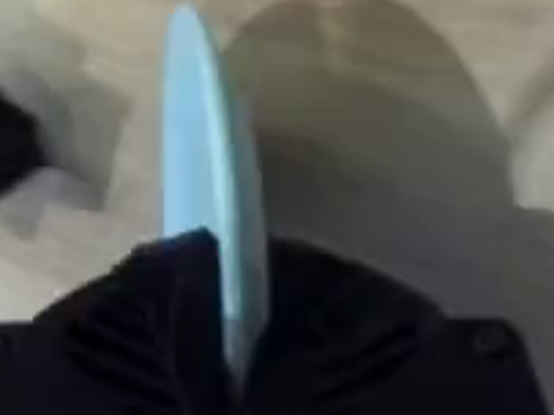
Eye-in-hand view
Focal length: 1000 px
The depth of pixel (124, 113) is 28.1 cm.
The segment joining pixel (110, 309) and pixel (530, 102) has a length of 10.8 cm.
Pixel (391, 69) lies at roughly 23.3 cm from the camera.
Seen from the camera, pixel (478, 296) lies at a depth of 23.3 cm.
Pixel (541, 268) lies at roughly 22.3 cm from the camera.
Of pixel (356, 34) and pixel (110, 309), the one in front from the camera's view is pixel (110, 309).
The distance of pixel (124, 113) from pixel (478, 296) is about 11.2 cm.
